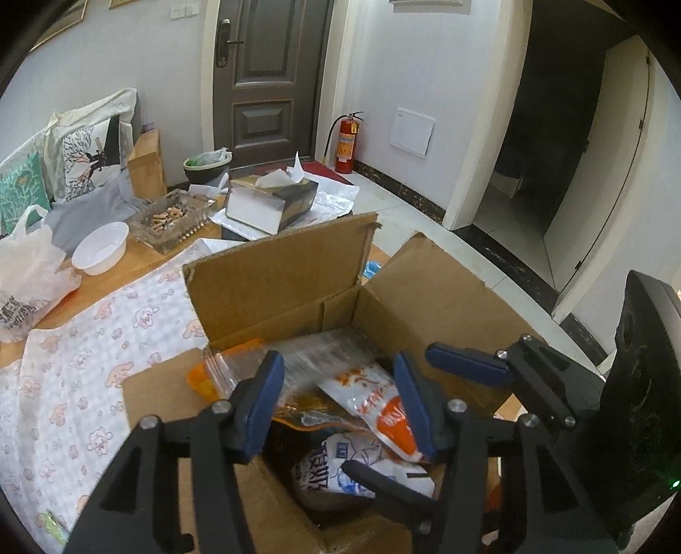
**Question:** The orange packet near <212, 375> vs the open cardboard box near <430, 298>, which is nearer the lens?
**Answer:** the orange packet

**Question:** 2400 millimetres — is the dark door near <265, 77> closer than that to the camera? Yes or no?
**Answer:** yes

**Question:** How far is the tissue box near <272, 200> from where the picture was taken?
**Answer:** about 34.7 centimetres

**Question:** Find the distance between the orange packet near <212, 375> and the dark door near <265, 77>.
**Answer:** about 205.9 centimetres

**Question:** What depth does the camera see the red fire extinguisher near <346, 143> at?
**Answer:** about 173.4 centimetres

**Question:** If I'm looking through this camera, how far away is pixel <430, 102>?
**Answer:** about 120.0 centimetres

